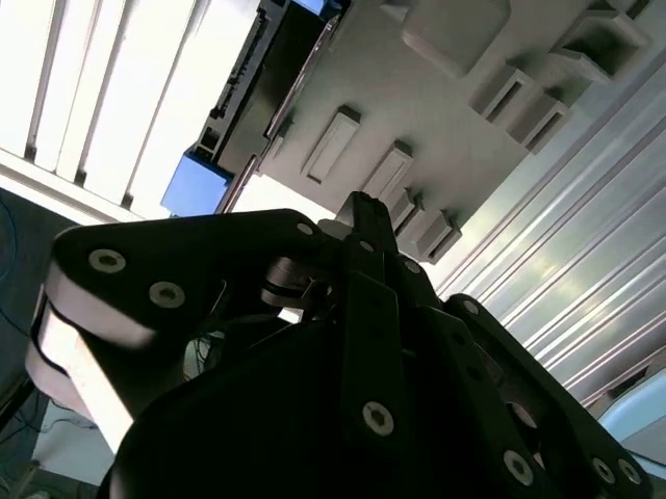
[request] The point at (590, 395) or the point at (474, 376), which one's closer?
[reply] point at (474, 376)
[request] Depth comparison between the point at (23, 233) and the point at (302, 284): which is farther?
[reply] point at (23, 233)
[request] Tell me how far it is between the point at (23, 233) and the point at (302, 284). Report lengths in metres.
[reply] 1.536
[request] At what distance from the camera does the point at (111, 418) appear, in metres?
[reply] 0.072
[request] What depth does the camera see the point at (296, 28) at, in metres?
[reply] 0.134
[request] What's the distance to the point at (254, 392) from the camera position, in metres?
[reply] 0.069
